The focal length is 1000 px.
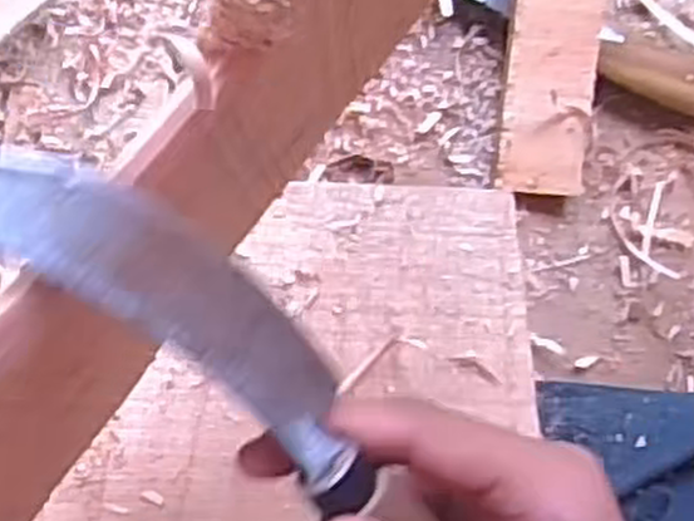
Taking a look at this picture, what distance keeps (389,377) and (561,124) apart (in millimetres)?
232

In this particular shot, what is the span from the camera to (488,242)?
1.330 ft

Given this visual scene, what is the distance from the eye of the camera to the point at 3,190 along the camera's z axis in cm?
18.0

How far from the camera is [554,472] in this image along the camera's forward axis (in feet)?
0.761

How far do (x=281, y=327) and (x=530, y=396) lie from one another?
7.59 inches

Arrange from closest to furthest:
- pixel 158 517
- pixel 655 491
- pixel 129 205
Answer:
1. pixel 129 205
2. pixel 158 517
3. pixel 655 491

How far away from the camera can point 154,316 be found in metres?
0.199

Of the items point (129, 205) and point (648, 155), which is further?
point (648, 155)

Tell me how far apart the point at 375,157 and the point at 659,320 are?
0.598 feet

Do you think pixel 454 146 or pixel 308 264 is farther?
pixel 454 146

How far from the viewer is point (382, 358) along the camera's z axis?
1.227 ft

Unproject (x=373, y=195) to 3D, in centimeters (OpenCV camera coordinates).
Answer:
(1.0, -2.6, 40.1)

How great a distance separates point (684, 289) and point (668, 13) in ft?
0.522

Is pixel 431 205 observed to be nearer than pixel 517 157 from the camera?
Yes

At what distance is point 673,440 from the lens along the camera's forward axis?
39.1cm

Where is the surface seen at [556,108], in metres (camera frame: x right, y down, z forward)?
(0.111, -0.080, 0.542)

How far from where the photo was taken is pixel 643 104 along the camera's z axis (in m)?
0.584

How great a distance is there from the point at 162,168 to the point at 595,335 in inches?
16.01

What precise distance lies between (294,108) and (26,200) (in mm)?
90

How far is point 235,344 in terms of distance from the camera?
209 mm

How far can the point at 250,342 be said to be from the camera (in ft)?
0.692

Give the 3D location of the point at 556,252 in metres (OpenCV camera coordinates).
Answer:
(0.116, -0.004, 0.564)

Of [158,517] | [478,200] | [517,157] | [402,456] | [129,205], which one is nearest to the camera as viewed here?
[129,205]
